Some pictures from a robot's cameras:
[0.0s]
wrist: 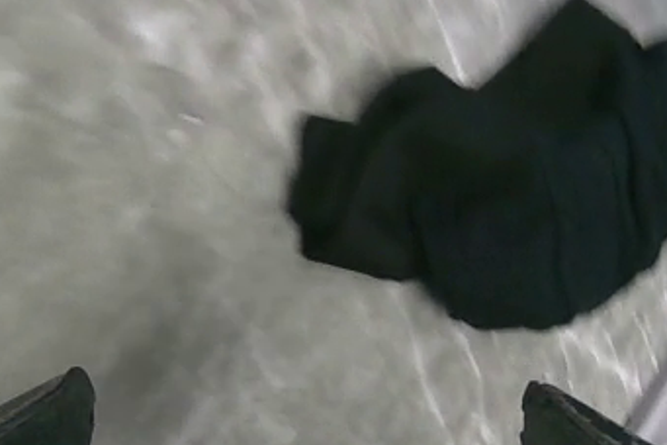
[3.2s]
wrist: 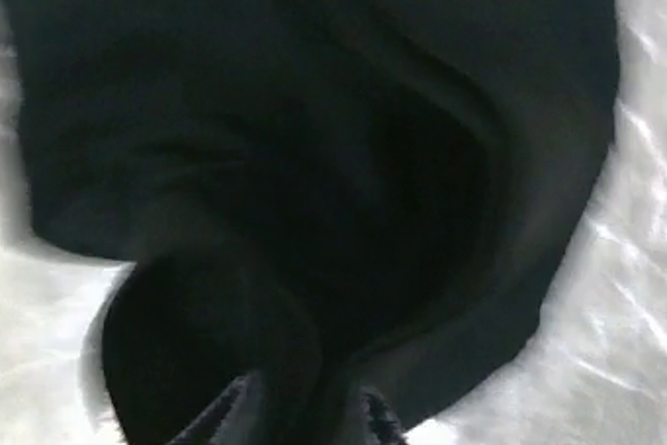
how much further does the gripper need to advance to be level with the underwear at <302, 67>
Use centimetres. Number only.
8.9
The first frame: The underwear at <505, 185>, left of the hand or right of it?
right
